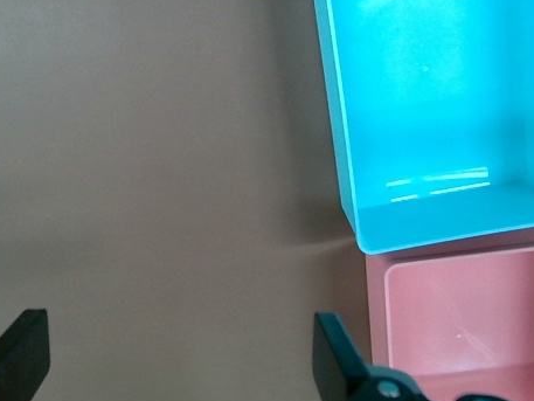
Q1. Before grasping, in my camera's picture, do I need to go up or down to point straight at the empty blue bin located at (334, 87)?
A1. up

Q2. side-to-side offset of the empty blue bin located at (334, 87) from fingertips
Answer in m. Just the number. Positive means right.
A2. 0.132

Q3. Along the gripper's axis, how far is the empty blue bin located at (334, 87) ahead of the jaws in m? Just the number.
A3. 0.292

